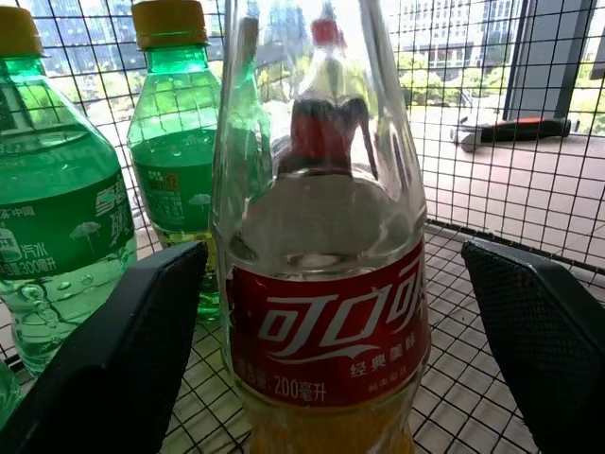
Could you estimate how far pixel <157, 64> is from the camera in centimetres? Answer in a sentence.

Pixel <157, 64> sits about 16.0 cm away.

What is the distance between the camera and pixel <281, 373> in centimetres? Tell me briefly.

7.8 cm, roughly.

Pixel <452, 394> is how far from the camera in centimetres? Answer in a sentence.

The camera is 16.3 cm from pixel <452, 394>.

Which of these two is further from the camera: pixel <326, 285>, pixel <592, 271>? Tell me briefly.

pixel <592, 271>

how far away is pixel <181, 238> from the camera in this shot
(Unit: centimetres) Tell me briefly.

About 17.7 cm from the camera.

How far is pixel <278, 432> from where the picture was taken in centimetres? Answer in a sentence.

It's about 8.6 cm away.

